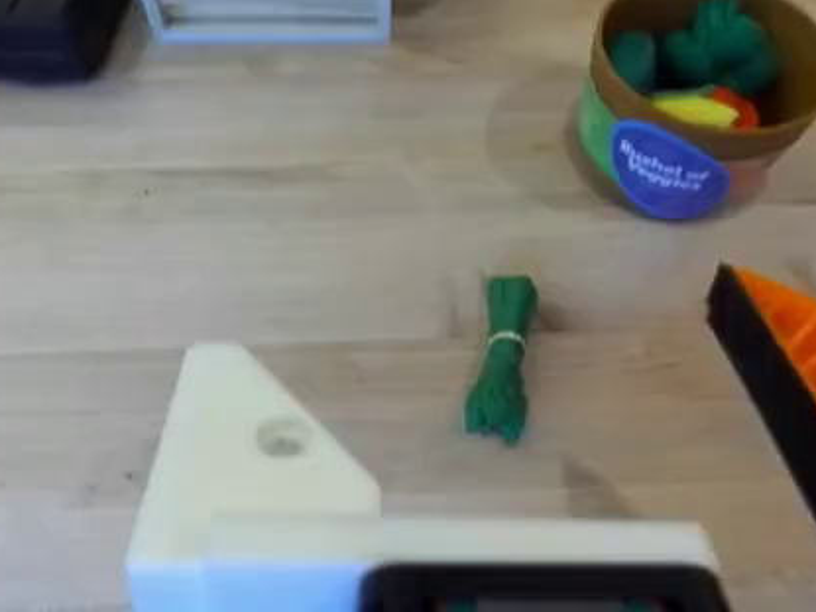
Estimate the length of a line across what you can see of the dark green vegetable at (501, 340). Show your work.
Real size ≈ 9.3 cm
Opposite edges: (494, 436), (506, 275)
Size in pixels = √((506 - 494)² + (436 - 275)²) = 161 px
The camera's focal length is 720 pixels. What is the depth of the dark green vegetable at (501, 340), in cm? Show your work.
Distance from the camera = focal length · real size / size in pixels = 720 · 9.3 / 161 = 41.6 cm
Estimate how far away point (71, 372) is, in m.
0.411
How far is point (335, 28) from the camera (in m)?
0.559
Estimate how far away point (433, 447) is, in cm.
38.9
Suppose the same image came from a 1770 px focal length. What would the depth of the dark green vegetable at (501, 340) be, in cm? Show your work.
Distance from the camera = focal length · real size / size in pixels = 1770 · 9.3 / 161 = 102.2 cm
